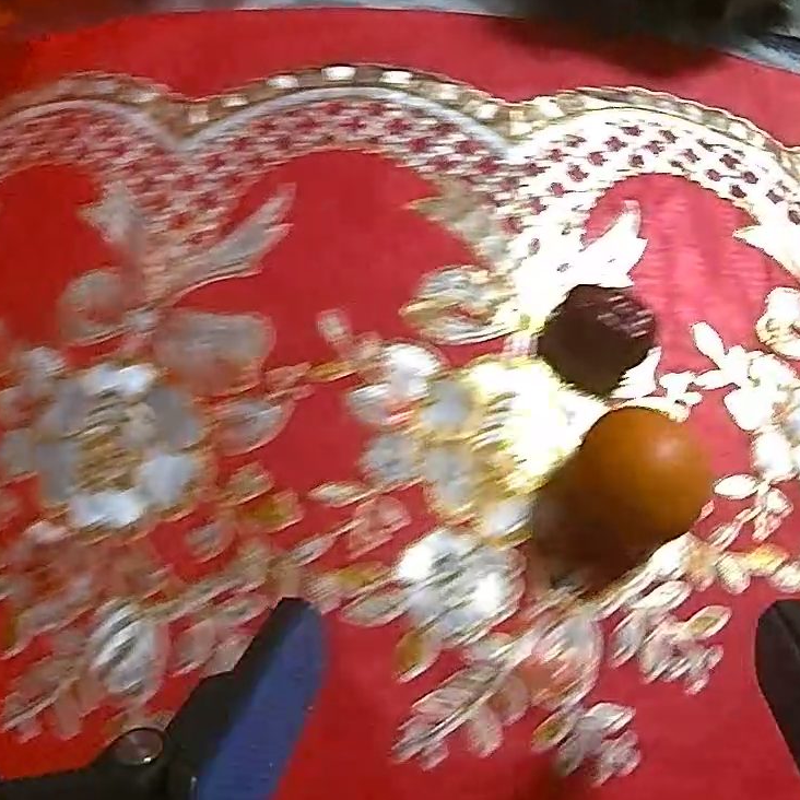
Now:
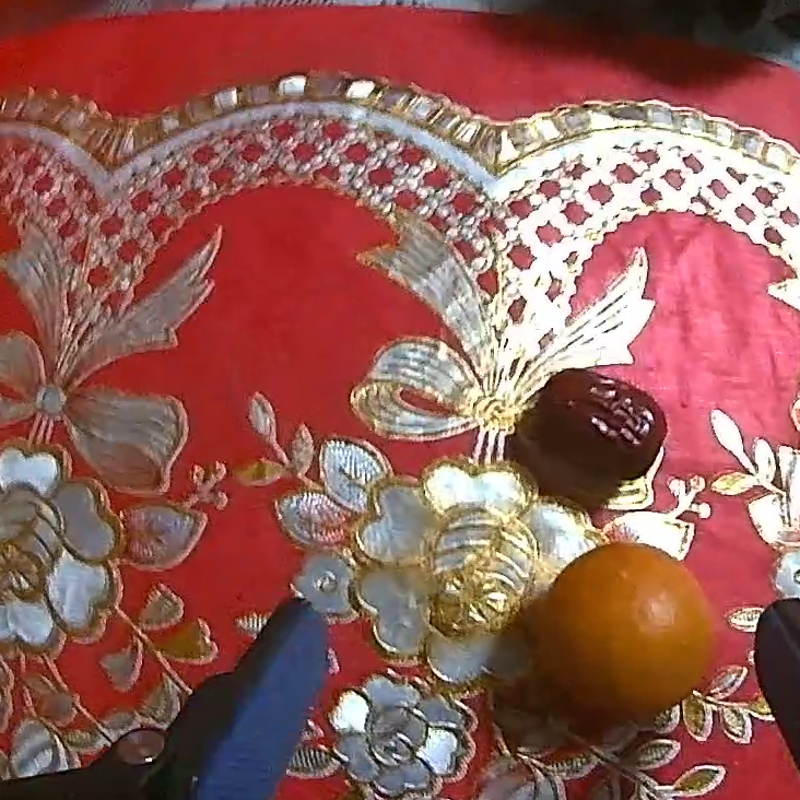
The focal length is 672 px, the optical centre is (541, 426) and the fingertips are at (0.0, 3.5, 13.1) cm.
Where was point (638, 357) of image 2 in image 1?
[635, 282]
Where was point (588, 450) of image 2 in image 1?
[598, 351]
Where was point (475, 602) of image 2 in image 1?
[514, 469]
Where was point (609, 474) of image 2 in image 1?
[616, 368]
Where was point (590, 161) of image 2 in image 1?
[587, 134]
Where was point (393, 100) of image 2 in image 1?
[426, 85]
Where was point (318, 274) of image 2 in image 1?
[372, 219]
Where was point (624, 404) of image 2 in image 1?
[625, 306]
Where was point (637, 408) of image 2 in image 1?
[635, 309]
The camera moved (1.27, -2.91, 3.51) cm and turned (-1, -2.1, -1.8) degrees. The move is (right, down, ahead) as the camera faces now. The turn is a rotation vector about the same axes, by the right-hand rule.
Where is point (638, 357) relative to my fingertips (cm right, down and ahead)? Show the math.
Same point in image 1: (635, 282)
Lens distortion: small
With the camera's turn undone = (635, 282) rotated by (1, 2.1, 1.8) degrees = (665, 272)
Shift in y = 272 − 357 = -85 px
Pixels from centre = 272 − 426 = -154 px
Depth = (focal length × move down − pixels from centre × move ahead) / shift = (672 × (-2.91) − (-154) × 3.51) / (-85) = (-1955.52 − (-540.54)) / (-85) = -1414.98 / (-85) = 16.6 cm
Right of the camera = (x − centre x) × depth / focal length = (638 − 541) × 16.6 / 672 = 2.4 cm
Down from the camera = (y − centre y) × depth / focal length = (357 − 426) × 16.6 / 672 = -1.7 cm
From the fingertips = (right, down, depth) − fingertips = (2.4, -1.7, 16.6) − (0.0, 3.5, 13.1) = (2.4, -5.2, 3.5) cm
If I closed now, would that point be between the fingertips? no
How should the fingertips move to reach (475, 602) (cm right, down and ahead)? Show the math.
Same point in image 1: (514, 469)
Lens distortion: small
With the camera's turn undone = (514, 469) rotated by (1, 2.1, 1.8) degrees = (538, 457)
Shift in y = 457 − 602 = -145 px
Pixels from centre = 457 − 426 = 31 px
Depth = (focal length × move down − pixels from centre × move ahead) / shift = (672 × (-2.91) − 31 × 3.51) / (-145) = (-1955.52 − 108.81) / (-145) = -2064.33 / (-145) = 14.2 cm
Right of the camera = (x − centre x) × depth / focal length = (475 − 541) × 14.2 / 672 = -1.4 cm
Down from the camera = (y − centre y) × depth / focal length = (602 − 426) × 14.2 / 672 = 3.7 cm
From the fingertips = (right, down, depth) − fingertips = (-1.4, 3.7, 14.2) − (0.0, 3.5, 13.1) = (-1.4, 0.2, 1.1) cm
If I closed now, would that point be between the fingertips? maybe
